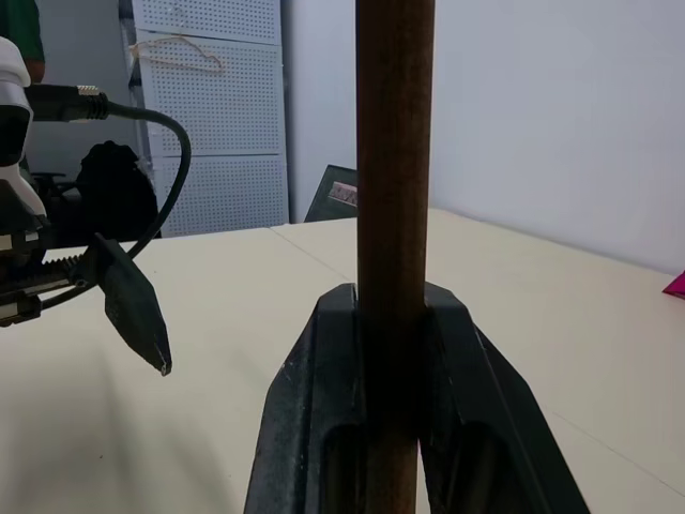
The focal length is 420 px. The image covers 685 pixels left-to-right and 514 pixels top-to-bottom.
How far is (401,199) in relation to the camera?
0.068m

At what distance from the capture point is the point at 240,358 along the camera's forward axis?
13.04 inches

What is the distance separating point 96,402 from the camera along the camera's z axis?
0.917 feet

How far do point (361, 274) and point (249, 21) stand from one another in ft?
4.519

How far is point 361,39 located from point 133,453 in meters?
0.255

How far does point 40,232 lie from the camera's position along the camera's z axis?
184 mm

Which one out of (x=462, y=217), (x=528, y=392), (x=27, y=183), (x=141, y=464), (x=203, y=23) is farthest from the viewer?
(x=203, y=23)

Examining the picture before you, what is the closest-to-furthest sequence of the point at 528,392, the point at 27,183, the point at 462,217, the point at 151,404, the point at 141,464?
the point at 528,392, the point at 27,183, the point at 141,464, the point at 151,404, the point at 462,217

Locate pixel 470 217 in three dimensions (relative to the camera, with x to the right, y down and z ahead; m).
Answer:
(0.258, -0.075, 0.816)

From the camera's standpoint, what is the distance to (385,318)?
0.241 ft

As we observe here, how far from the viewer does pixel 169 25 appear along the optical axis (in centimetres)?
114.2

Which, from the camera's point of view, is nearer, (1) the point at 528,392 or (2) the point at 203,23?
(1) the point at 528,392

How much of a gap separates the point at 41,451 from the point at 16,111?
0.625 ft

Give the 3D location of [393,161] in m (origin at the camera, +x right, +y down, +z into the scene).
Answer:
(0.009, -0.015, 0.067)

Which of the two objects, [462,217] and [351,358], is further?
[462,217]

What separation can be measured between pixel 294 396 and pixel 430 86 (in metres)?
0.053

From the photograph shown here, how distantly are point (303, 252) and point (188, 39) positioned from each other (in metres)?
0.900

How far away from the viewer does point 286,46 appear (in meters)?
1.315

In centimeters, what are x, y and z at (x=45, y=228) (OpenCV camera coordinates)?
(-12.9, -1.2, 18.5)

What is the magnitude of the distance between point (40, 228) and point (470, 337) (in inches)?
7.55

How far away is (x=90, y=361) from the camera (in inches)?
12.78

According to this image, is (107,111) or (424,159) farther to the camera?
(107,111)

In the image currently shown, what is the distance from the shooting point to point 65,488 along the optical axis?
0.216 metres
